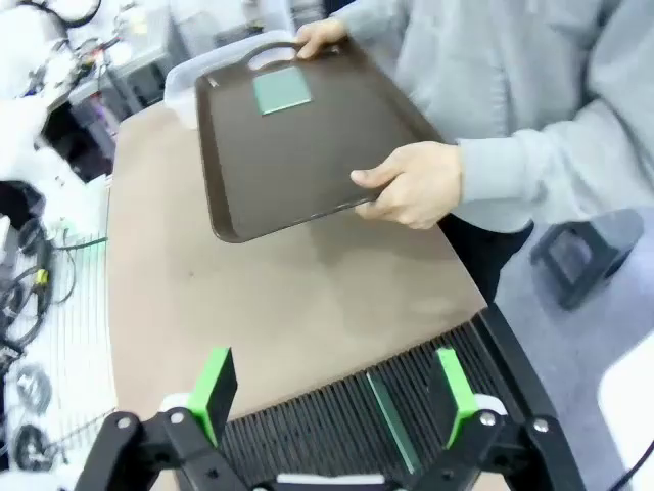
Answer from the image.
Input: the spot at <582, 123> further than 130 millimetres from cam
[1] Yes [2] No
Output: 1
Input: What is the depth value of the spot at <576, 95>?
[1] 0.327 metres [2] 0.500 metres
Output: 1
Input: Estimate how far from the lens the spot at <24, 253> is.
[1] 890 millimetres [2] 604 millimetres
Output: 1
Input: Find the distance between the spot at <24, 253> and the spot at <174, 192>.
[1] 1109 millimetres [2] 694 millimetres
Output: 2
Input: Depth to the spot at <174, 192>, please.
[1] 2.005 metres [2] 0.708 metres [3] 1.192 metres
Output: 2
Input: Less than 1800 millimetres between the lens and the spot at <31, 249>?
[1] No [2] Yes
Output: 2
